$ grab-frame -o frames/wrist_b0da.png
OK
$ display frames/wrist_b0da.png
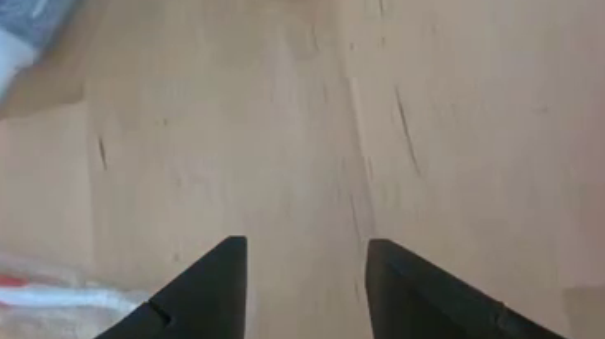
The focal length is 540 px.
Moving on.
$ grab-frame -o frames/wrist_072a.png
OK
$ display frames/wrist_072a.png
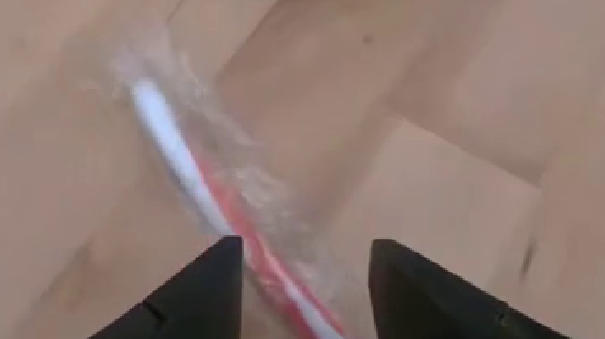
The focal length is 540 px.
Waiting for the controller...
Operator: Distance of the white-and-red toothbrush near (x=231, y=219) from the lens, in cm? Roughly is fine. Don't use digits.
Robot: fourteen centimetres
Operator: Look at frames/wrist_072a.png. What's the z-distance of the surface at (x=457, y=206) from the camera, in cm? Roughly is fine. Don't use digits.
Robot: fourteen centimetres
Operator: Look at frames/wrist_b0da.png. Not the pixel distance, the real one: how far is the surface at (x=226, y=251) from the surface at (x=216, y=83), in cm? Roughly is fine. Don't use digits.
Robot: nine centimetres
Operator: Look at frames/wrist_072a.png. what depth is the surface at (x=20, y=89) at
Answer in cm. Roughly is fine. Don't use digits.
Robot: fifteen centimetres
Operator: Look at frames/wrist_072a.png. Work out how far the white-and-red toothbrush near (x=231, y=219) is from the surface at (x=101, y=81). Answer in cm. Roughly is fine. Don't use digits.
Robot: six centimetres
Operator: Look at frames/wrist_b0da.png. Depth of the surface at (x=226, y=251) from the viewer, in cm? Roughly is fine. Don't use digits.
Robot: ten centimetres
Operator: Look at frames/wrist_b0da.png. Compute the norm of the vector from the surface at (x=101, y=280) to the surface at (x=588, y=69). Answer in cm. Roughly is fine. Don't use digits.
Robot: sixteen centimetres
